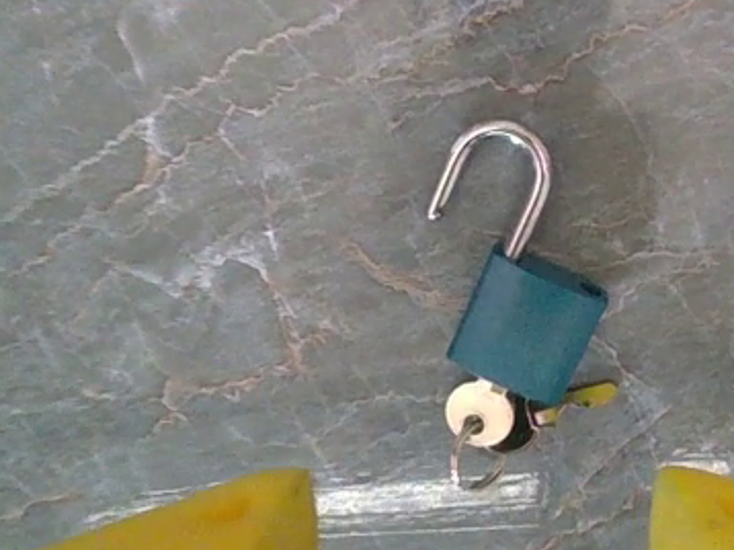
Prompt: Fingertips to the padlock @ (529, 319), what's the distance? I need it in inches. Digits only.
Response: 2.5

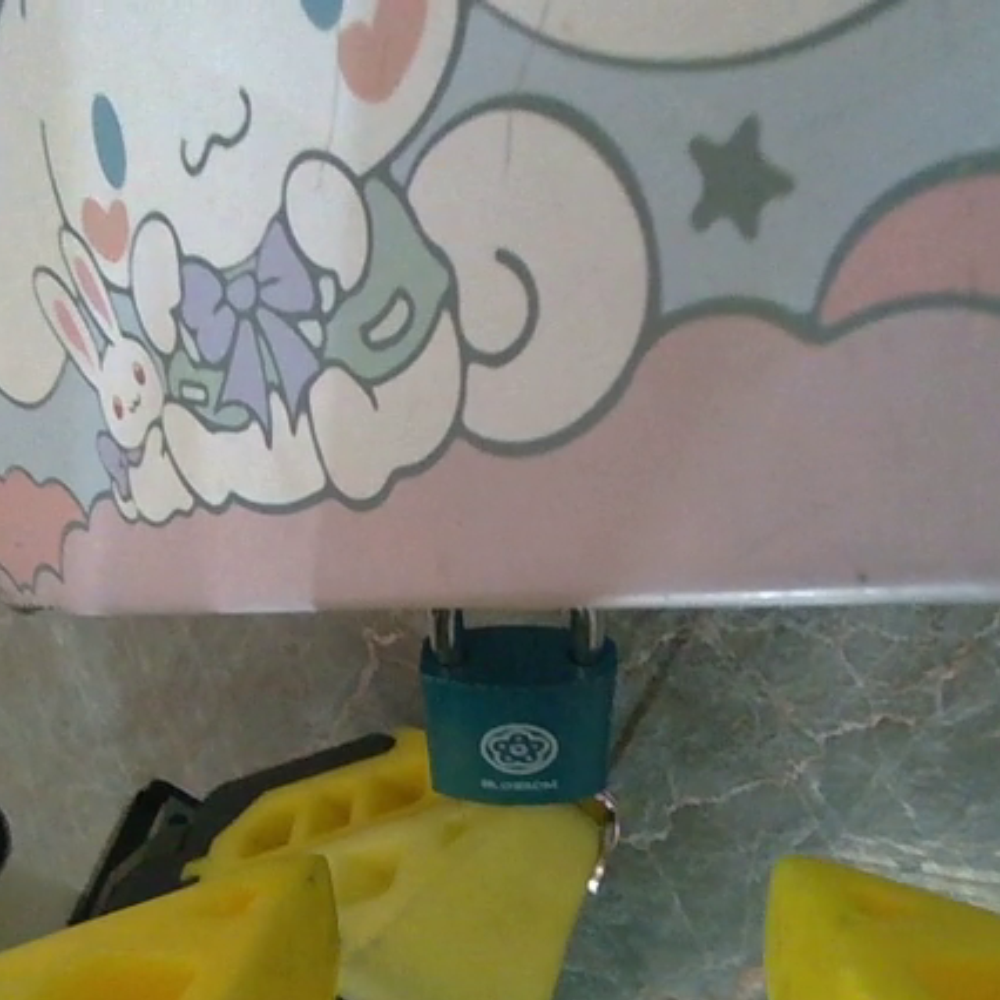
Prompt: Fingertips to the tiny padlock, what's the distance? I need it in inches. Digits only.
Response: 1.0

